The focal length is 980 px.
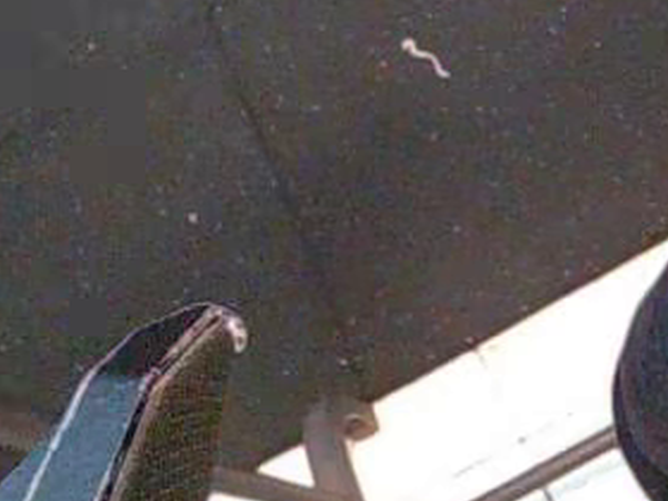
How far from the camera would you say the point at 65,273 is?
947 millimetres

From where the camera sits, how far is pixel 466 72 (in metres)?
0.851

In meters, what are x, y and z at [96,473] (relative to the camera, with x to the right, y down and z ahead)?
(-0.018, 0.017, 0.080)

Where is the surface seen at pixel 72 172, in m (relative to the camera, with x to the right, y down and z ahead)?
(-0.251, -0.077, 0.989)

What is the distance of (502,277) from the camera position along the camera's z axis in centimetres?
77.3

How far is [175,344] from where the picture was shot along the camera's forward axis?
0.100m

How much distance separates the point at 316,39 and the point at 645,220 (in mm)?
367

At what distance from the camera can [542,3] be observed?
843mm

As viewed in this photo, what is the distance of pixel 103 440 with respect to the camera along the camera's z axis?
8.3 cm

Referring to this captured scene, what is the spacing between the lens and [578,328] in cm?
73.4

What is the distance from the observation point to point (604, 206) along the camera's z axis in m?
0.760

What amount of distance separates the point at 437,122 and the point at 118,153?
1.063ft

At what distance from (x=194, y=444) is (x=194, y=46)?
0.925 meters

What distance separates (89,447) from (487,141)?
2.492ft

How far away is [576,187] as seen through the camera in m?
0.776

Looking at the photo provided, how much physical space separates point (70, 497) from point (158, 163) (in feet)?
2.919

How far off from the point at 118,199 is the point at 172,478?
88.6 cm

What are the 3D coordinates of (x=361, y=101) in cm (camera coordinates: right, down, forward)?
(2.6, -13.6, 88.4)
